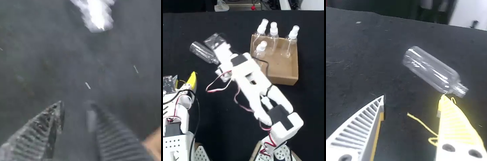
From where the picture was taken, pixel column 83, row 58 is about 171 mm away.
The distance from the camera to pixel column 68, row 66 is 171 mm.
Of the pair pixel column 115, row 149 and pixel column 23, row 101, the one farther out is pixel column 23, row 101.
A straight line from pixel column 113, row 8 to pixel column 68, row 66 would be 62 mm long.
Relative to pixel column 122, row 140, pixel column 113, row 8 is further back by 70 mm.
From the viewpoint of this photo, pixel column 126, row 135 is 101 mm away.
